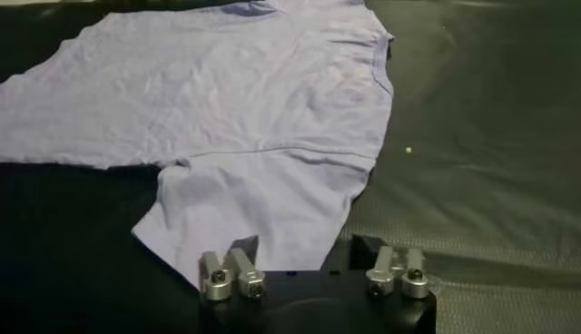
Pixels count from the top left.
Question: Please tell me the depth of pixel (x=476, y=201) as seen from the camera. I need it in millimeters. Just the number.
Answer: 249

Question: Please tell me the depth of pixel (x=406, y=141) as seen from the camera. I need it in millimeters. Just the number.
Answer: 302

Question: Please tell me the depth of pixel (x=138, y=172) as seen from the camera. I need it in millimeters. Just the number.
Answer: 308

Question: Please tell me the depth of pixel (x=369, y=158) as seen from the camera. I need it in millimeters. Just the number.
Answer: 286

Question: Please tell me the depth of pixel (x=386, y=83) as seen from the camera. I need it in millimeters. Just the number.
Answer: 360

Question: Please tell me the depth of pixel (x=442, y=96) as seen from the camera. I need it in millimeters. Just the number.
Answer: 343

